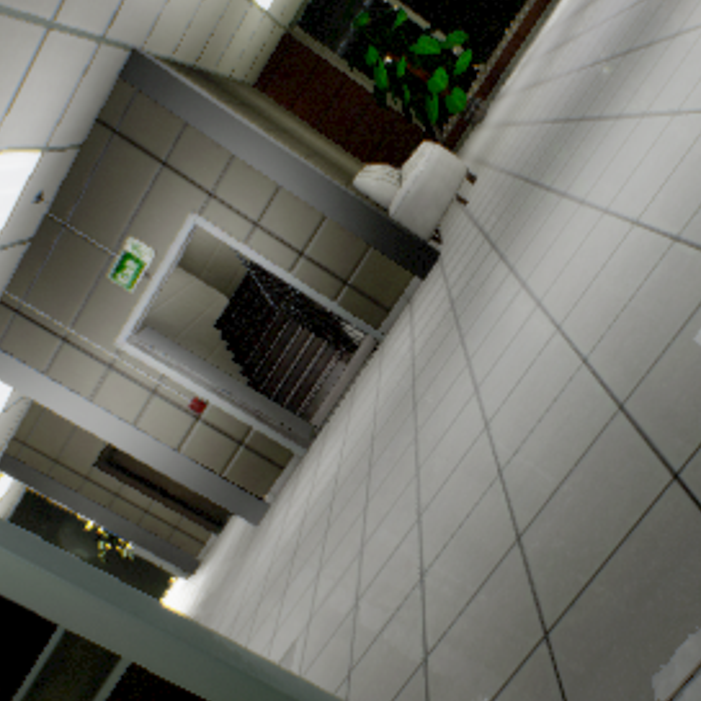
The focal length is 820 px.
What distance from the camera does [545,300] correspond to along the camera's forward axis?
367 cm

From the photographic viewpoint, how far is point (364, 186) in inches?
352

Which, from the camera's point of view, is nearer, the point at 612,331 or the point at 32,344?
the point at 612,331

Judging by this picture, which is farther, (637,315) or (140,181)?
(140,181)

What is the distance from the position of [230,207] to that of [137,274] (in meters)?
1.11

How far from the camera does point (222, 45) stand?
10456 mm

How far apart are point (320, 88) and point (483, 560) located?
1214 cm

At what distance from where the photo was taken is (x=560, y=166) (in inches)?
202

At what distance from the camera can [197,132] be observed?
7.88 metres

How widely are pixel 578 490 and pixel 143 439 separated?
6993 mm

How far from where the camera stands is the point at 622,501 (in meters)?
1.96

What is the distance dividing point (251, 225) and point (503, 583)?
6180 millimetres

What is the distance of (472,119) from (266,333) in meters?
4.68

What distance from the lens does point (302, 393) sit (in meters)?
10.5

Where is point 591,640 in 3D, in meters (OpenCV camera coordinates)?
(0.53, 0.64, 1.73)

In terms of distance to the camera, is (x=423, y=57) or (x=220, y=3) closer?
(x=220, y=3)

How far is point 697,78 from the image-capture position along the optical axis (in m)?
3.50

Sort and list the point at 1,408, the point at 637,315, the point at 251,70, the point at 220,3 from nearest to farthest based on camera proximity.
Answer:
the point at 637,315 → the point at 220,3 → the point at 1,408 → the point at 251,70

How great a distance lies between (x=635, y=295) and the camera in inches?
106

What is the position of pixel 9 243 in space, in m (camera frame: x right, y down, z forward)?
(-2.97, -0.92, 7.74)

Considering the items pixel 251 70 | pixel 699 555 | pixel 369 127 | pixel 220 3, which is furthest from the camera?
pixel 369 127

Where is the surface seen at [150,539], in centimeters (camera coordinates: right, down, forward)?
(-298, 292, 1284)

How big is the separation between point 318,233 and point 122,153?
6.26 feet
